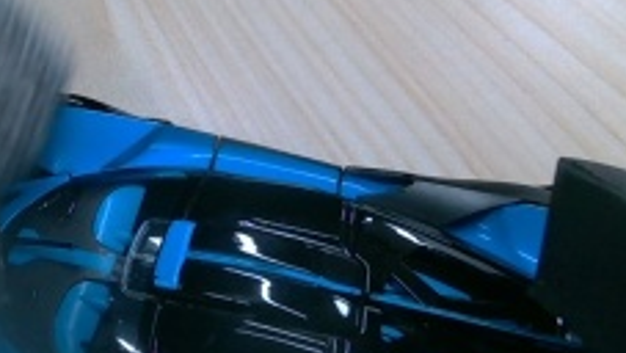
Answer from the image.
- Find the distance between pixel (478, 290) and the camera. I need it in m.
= 0.099
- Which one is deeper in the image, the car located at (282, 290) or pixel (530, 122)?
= pixel (530, 122)
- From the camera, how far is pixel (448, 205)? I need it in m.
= 0.113
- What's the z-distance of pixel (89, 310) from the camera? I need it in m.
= 0.093
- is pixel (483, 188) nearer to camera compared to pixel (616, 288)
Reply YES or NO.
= NO
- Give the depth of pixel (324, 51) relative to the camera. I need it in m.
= 0.167
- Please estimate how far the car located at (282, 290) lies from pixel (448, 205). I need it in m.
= 0.037
